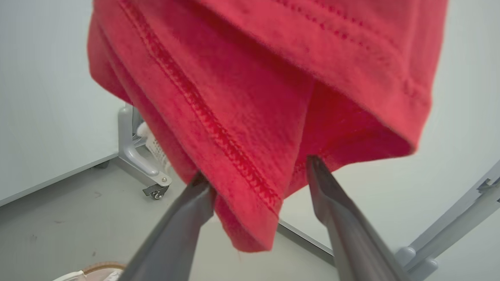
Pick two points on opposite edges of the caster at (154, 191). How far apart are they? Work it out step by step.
True span ≈ 6.5 cm
Edges: (143, 190), (164, 192)
Span in pixels = √((164 - 143)² + (192 - 190)²) = 21 px
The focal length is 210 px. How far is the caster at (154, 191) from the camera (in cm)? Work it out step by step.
Depth = focal length × true span / span in pixels = 210 × 6.5 / 21 = 65.0 cm
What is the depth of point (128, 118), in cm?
65.3
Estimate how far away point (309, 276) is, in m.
0.664
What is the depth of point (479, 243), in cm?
51.0
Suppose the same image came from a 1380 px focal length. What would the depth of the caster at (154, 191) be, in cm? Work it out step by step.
Depth = focal length × true span / span in pixels = 1380 × 6.5 / 21 = 427.1 cm
